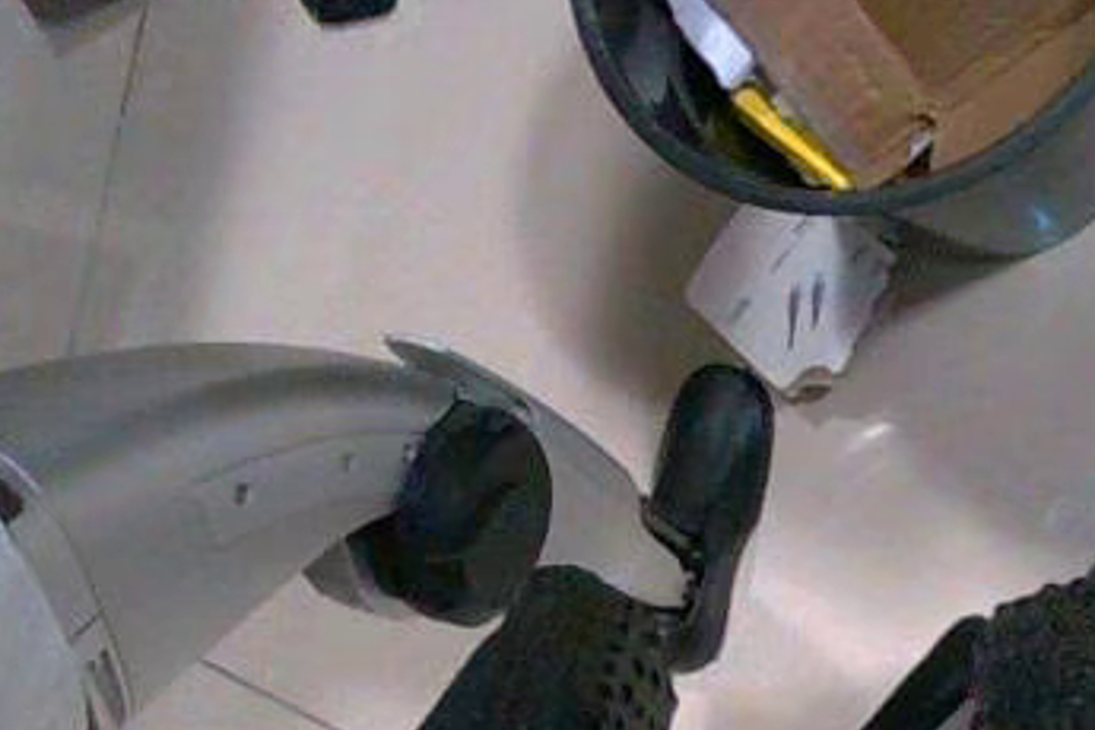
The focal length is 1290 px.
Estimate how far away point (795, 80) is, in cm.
55.0
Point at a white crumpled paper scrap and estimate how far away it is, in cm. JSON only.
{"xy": [788, 290], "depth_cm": 67.7}
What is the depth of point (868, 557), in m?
0.70
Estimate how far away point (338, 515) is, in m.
0.38
